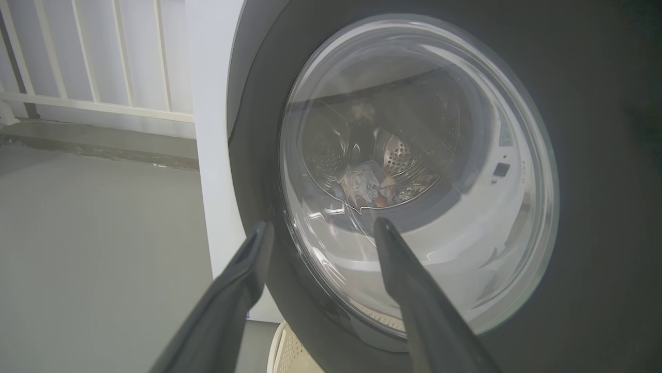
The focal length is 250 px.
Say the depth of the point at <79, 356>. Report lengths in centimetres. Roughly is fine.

46 cm.

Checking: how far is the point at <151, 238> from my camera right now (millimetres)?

751 mm.

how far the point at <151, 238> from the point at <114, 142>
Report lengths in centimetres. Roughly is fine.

59 cm.

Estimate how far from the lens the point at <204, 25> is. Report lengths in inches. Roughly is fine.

12 in.

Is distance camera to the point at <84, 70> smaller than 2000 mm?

Yes.

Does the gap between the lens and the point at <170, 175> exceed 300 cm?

No.

